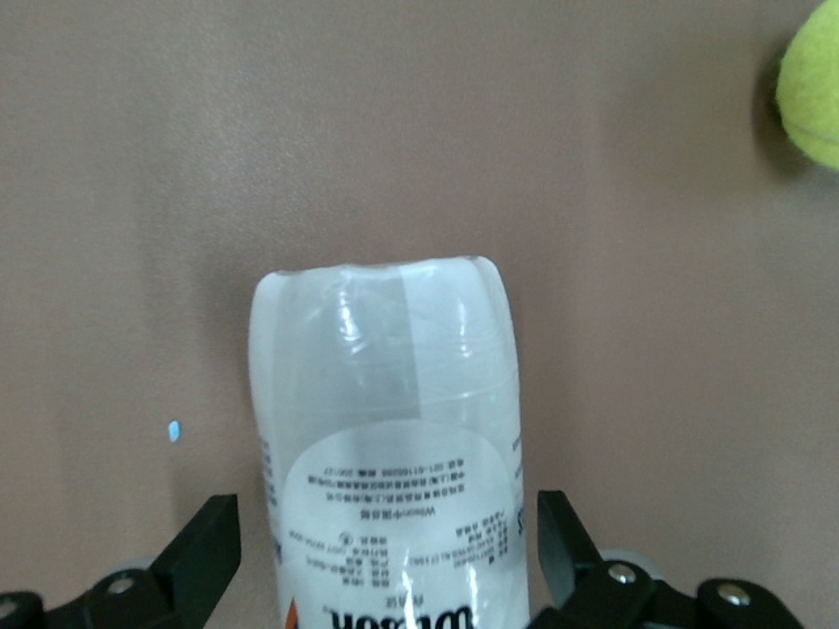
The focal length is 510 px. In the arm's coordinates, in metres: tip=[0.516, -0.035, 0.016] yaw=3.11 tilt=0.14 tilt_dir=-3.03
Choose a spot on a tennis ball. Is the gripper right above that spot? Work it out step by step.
Tennis ball: pixel (808, 79)
Spot straight below the gripper: (389, 501)
Gap right in the image ≈ 0.144 m
Gap up in the image ≈ 0.137 m
Image right, in the arm's axes = (cos(yaw), sin(yaw)) = (cos(3.11), sin(3.11)) = (-1.000, 0.032)
Image up, in the arm's axes = (-sin(yaw), cos(yaw)) = (-0.032, -1.000)
Move = gap right × image right + gap up × image up = 0.144 × (-1.000, 0.032) + 0.137 × (-0.032, -1.000) = (-0.148, -0.132) m
Target = tip + move = (0.516, -0.035) + (-0.148, -0.132) = (0.368, -0.167) m
Distance to move = √((-0.148)² + (-0.132)²) = 0.198 m
Lined up (within 0.02 m)? 0.198 ≥ 0.02, so no
